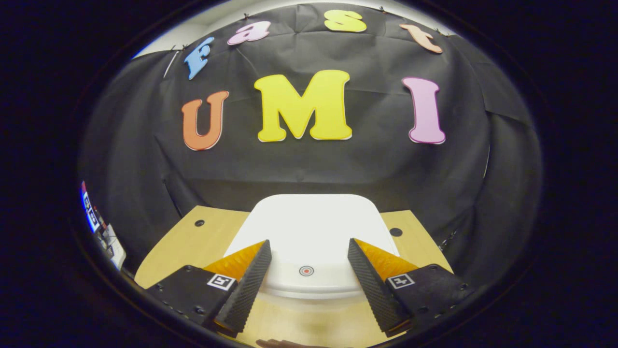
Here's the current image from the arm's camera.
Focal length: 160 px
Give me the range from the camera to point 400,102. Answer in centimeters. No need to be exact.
41 cm
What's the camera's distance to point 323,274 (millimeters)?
129 mm
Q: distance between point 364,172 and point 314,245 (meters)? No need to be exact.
0.44 m
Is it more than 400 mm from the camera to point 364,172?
Yes
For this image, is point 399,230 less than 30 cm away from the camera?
No
